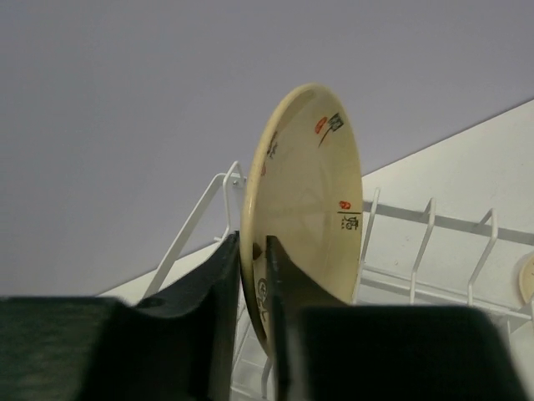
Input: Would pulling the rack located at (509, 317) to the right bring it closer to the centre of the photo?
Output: no
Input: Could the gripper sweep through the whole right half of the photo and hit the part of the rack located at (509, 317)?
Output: yes
